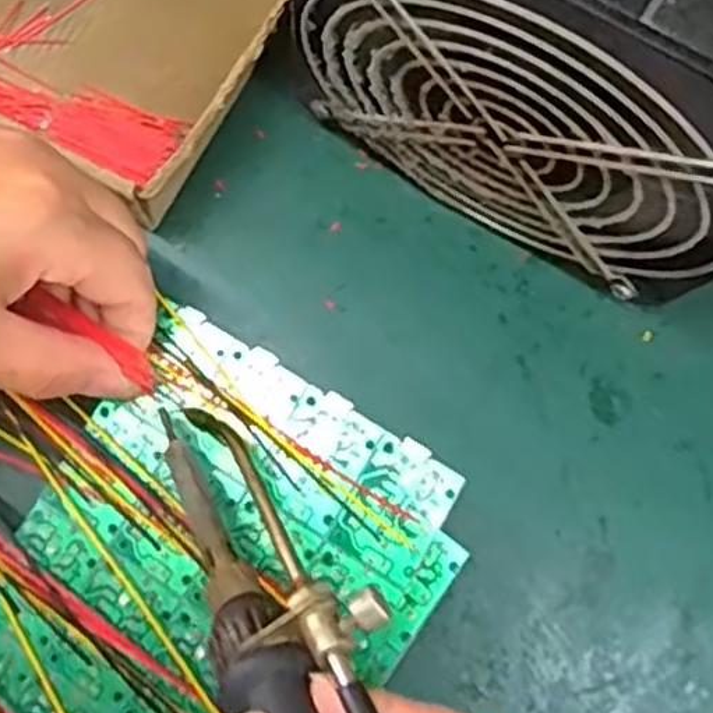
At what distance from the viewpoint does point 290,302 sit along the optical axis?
0.345 m

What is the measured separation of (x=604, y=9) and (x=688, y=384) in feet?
0.586

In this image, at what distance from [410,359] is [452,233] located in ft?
0.162

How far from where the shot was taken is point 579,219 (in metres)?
0.300

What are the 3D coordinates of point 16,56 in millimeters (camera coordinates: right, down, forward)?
(-139, -122, 348)

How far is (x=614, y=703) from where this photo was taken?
0.333 m

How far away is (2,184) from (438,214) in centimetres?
18.0

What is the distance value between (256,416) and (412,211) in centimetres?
11.2

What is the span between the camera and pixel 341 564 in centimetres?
27.7

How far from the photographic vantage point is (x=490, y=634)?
331mm

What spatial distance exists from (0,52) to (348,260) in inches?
6.52

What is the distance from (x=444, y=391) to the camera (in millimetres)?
344

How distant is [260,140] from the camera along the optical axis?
0.350 meters

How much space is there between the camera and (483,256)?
0.350m

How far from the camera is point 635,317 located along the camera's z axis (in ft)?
1.151

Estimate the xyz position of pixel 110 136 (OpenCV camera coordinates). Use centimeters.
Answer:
(-9.5, -8.5, 33.9)

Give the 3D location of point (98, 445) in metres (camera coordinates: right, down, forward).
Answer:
(-0.079, 0.026, 0.279)
